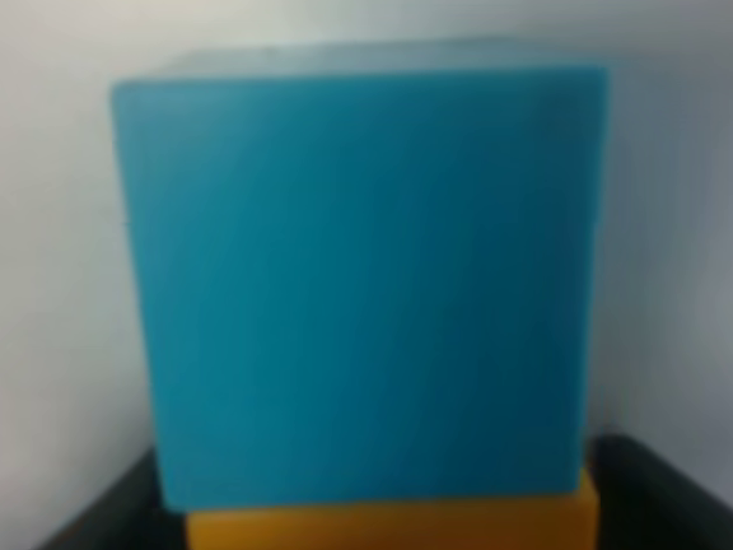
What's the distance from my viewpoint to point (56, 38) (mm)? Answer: 114mm
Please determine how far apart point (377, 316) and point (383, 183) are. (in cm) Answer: 1.5cm
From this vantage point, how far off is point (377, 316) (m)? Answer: 0.087m
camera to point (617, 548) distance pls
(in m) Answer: 0.118m
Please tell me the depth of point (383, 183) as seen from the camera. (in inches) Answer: 3.2in
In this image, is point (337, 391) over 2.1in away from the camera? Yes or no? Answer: yes
